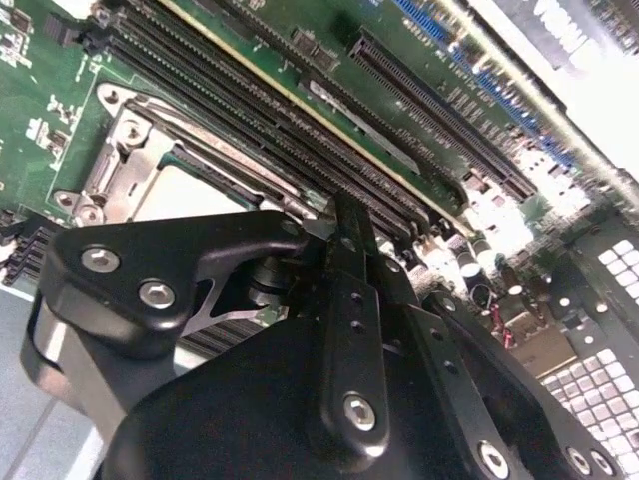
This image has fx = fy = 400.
What's the distance to pixel <632, 371> from the camera position? Answer in cm. Roughly is fine. Answer in a sentence.
In this image, the depth of pixel <632, 371> is roughly 15 cm.
Can you tell how far pixel <608, 334> is from the camera? Answer in cm. Roughly is fine. Answer in a sentence.
Measured from the camera, pixel <608, 334> is 17 cm away.
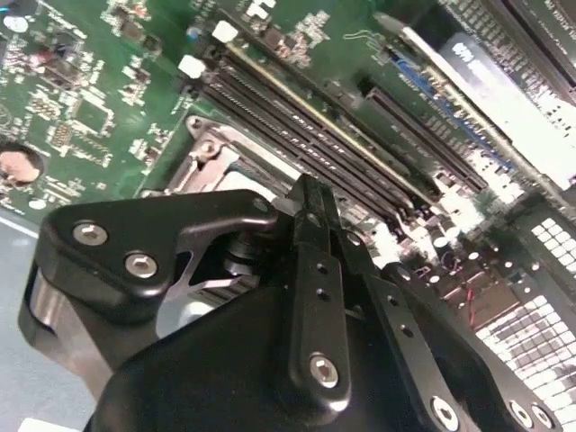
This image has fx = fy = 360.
What's the distance to pixel <323, 271> from the camera position? Answer in cm. Roughly is fine. Answer in a sentence.
In this image, the depth of pixel <323, 271> is roughly 9 cm.
Can you tell how far pixel <56, 101> is from the camera? Answer in cm. Roughly is fine. Answer in a sentence.
Measured from the camera, pixel <56, 101> is 18 cm away.
